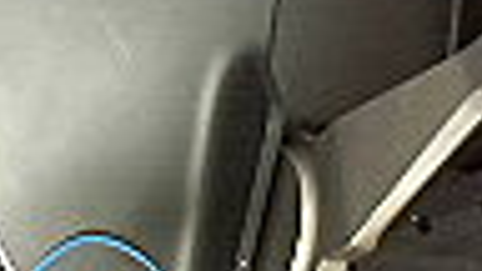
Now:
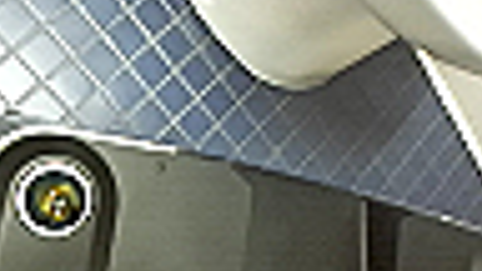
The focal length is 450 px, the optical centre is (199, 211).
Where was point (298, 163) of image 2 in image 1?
out of view
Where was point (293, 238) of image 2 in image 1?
out of view
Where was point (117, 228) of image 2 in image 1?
out of view
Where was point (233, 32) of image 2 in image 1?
out of view
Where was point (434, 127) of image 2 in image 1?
out of view
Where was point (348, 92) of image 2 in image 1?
out of view
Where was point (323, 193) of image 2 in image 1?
out of view
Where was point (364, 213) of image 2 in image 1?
out of view
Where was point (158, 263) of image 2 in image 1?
out of view
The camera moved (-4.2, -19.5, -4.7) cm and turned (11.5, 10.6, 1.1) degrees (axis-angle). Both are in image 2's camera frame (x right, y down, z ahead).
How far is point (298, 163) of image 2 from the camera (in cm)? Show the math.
Same point in image 1: out of view, so can't triangulate
Depth ≈ 76.3 cm
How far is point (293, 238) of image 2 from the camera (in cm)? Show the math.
Same point in image 1: out of view, so can't triangulate
Depth ≈ 47.8 cm
